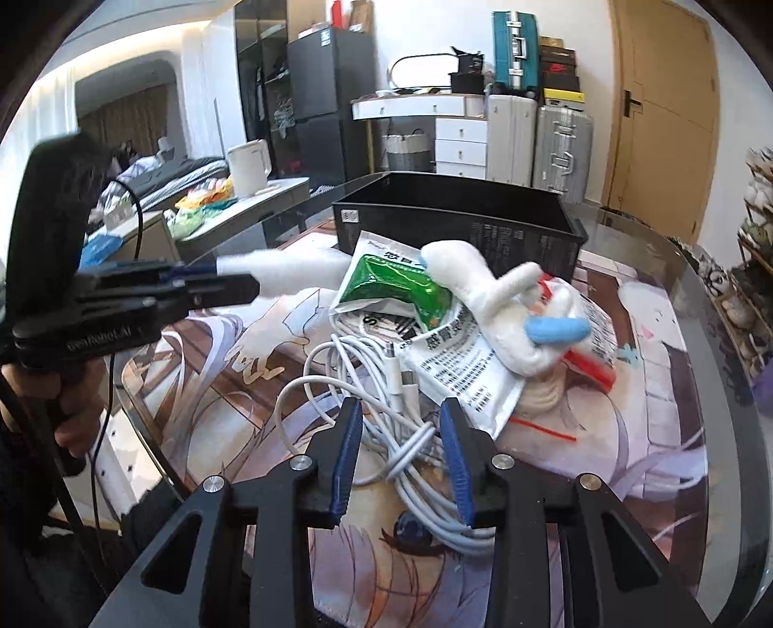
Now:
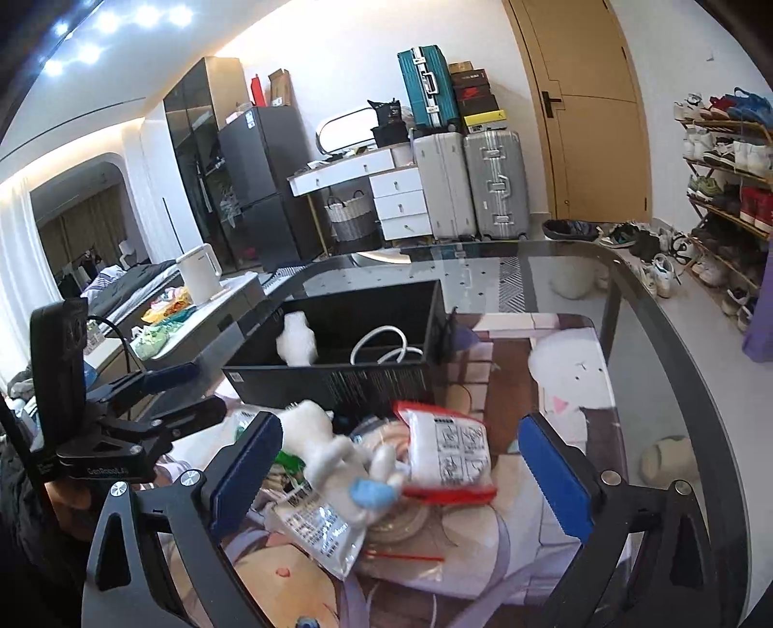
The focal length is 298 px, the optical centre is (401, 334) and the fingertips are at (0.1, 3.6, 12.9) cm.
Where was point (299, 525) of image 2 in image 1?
[438, 371]
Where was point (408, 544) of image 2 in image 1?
[542, 419]
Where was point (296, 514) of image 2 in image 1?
[433, 358]
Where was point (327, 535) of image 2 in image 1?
[475, 384]
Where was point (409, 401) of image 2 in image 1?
[549, 274]
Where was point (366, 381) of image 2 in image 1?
[519, 243]
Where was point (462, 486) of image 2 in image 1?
[604, 360]
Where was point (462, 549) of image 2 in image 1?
[589, 433]
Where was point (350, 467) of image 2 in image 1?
[522, 305]
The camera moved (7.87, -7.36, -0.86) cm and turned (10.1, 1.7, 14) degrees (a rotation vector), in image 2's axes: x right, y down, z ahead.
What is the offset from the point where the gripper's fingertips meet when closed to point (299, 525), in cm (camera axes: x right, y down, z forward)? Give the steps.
In image 1: (438, 371)
Lens distortion: too large to triangulate
Depth: about 13.9 cm
Right of the camera: about -5.9 cm
Down from the camera: about 11.1 cm
Offset = (right, down, depth) - fingertips = (-5.9, 11.1, 13.9) - (0.1, 3.6, 12.9) = (-6.0, 7.5, 1.0) cm
Between the fingers? no
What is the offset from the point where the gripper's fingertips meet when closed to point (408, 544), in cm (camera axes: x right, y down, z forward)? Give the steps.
In image 1: (542, 419)
Lens distortion: too large to triangulate
Depth: about 14.5 cm
Right of the camera: about 0.4 cm
Down from the camera: about 12.5 cm
Offset = (right, down, depth) - fingertips = (0.4, 12.5, 14.5) - (0.1, 3.6, 12.9) = (0.3, 8.9, 1.6) cm
Between the fingers? no
